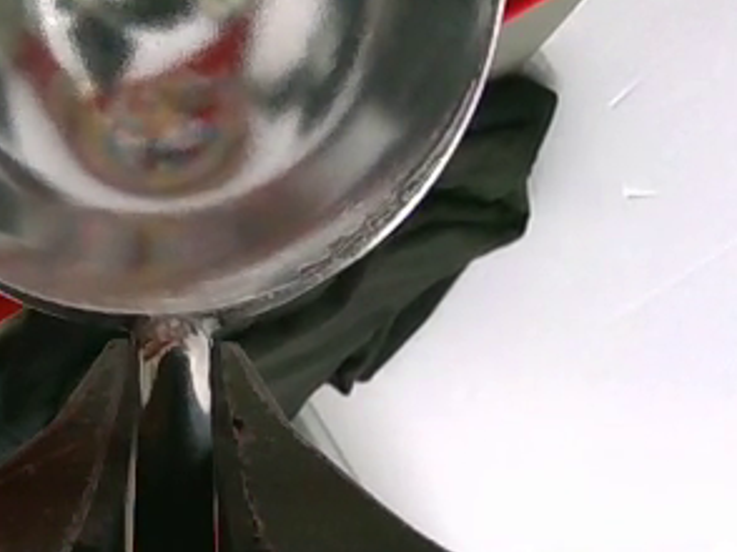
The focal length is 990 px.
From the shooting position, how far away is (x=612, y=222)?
408mm

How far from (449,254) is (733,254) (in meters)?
0.10

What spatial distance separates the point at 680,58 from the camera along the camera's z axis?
0.36 metres

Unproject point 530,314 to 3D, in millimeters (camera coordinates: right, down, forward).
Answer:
(71, 17, 463)

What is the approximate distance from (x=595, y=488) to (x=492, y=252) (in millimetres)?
127

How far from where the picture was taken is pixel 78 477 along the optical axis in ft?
0.27

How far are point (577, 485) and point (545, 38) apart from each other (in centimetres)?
21.4

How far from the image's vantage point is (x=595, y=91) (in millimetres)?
388

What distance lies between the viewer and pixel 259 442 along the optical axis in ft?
0.30

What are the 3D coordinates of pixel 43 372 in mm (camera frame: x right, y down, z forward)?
(-100, 30, 294)

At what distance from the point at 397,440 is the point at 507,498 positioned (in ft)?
0.27

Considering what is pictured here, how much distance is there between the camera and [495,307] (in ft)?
1.57

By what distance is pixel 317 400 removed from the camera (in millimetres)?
637

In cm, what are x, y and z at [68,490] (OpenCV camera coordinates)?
(-2.5, 1.8, 7.9)

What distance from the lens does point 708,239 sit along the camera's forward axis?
379 millimetres

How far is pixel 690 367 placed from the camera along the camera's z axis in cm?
40.9

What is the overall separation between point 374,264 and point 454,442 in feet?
0.65

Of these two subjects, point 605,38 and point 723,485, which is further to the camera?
point 723,485

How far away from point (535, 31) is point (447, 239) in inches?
3.39
